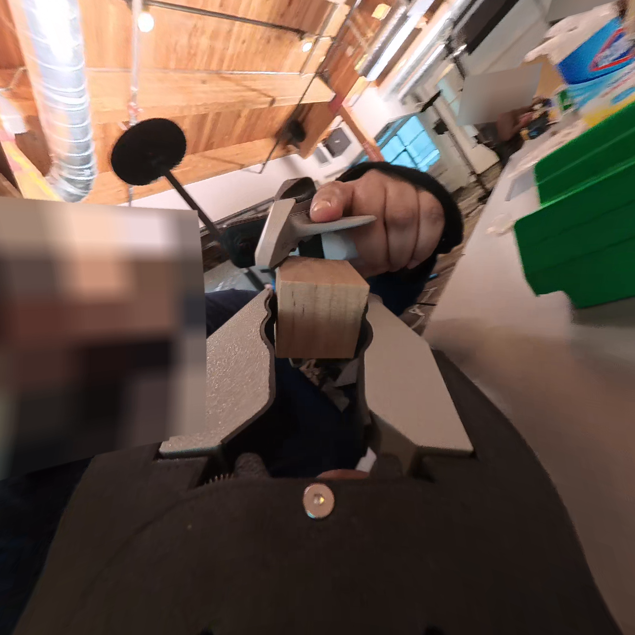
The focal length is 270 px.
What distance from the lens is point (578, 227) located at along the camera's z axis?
19.4 centimetres

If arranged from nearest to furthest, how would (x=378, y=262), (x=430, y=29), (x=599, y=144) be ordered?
(x=378, y=262) < (x=599, y=144) < (x=430, y=29)

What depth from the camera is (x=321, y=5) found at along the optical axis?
3.300 m

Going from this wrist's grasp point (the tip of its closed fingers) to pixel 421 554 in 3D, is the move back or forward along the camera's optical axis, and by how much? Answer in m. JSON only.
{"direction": "back", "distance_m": 0.109}

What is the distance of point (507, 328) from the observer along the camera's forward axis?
276mm

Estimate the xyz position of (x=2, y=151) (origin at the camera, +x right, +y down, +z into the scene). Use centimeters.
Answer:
(-170.7, -90.1, 144.4)

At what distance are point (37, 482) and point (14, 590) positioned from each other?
2.90 inches

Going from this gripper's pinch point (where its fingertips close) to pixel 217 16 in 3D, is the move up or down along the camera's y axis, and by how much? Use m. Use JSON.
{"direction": "up", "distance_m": 2.917}

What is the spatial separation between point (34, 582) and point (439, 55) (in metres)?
7.352

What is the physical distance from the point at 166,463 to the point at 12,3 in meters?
2.343

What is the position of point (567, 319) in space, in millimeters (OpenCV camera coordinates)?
(218, 2, 233)

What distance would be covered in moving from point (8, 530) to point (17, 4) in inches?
87.18

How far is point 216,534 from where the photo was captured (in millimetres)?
45

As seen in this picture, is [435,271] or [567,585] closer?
[567,585]

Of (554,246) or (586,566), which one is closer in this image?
(586,566)

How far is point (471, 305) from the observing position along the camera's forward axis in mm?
364

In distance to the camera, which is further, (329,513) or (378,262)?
(378,262)

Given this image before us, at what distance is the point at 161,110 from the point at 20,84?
1.090 m

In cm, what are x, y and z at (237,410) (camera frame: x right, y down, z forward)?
(-2.1, 2.5, 7.1)

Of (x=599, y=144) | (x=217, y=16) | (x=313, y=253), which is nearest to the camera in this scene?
(x=313, y=253)

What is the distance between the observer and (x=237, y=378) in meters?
0.081

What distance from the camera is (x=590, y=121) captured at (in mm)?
512

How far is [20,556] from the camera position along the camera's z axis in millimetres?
218

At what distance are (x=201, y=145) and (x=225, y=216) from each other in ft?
3.411

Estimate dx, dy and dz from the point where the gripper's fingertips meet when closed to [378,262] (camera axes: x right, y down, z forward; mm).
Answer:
(45, -26, 41)

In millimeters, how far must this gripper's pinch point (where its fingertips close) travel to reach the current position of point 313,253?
73

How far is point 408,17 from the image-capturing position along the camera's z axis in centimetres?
330.6
